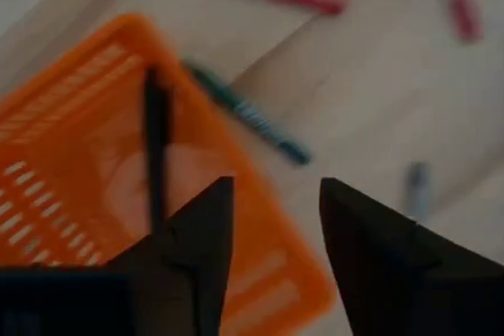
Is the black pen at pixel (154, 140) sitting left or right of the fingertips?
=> left
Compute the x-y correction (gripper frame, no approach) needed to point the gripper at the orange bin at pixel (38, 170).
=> left 122 millimeters / down 32 millimeters
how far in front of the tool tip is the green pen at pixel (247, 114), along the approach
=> 98 millimeters
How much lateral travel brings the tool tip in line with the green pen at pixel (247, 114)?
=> left 10 millimeters
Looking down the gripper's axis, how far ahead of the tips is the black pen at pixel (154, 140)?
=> 88 millimeters
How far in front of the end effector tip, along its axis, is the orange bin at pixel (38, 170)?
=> 83 millimeters
